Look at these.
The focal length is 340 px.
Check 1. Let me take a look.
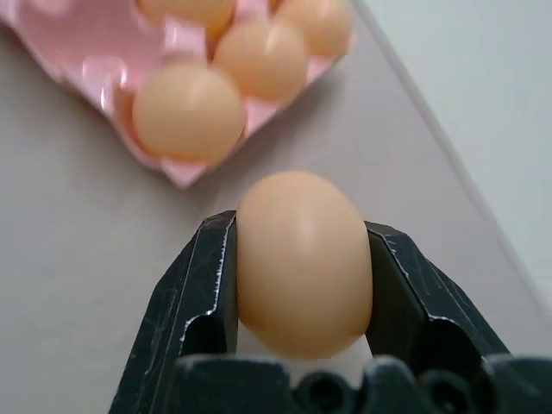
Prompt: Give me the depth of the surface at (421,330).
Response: About 0.062 metres

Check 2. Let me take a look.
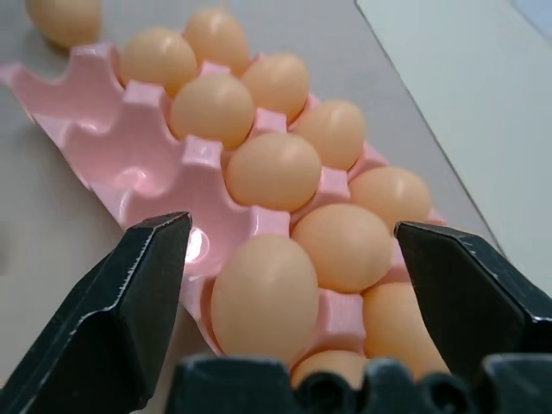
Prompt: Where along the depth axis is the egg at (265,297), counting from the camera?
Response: About 0.110 metres

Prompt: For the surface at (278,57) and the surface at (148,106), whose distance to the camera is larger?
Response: The surface at (278,57)

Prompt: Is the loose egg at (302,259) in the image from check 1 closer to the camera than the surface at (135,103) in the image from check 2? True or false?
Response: True

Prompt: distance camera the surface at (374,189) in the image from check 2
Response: About 0.168 metres

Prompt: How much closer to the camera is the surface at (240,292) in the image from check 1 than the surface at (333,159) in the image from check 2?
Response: 0.099 metres

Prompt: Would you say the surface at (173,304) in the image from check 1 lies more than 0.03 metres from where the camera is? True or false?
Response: True

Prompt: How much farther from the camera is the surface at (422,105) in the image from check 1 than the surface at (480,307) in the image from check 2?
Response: 0.172 metres

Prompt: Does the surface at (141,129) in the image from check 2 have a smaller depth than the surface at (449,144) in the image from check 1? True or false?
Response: True

